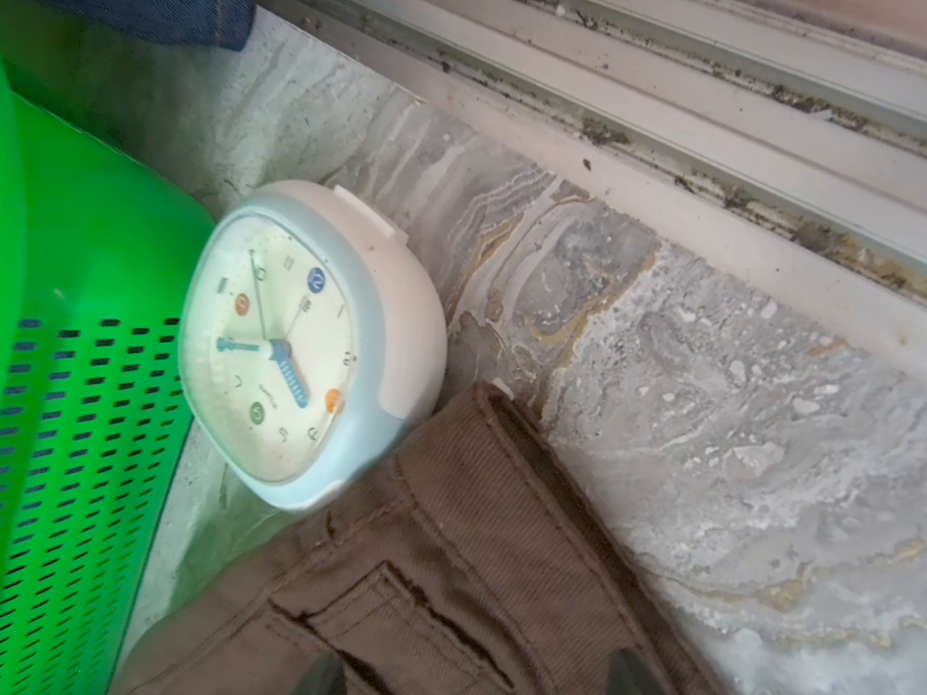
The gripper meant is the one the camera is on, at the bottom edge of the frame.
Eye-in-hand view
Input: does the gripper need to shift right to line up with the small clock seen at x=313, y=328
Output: No
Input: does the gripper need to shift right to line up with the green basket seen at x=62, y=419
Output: No
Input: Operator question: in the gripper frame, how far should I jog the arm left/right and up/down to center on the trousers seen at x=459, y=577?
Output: Left by 3mm / down by 26mm
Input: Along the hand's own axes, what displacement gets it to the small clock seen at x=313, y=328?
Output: Left by 48mm / up by 37mm / forward by 86mm
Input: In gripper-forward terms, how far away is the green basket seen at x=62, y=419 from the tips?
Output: Approximately 88mm
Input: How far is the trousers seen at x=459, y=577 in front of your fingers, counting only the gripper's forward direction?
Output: Approximately 50mm
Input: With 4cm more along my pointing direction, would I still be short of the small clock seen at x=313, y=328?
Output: Yes
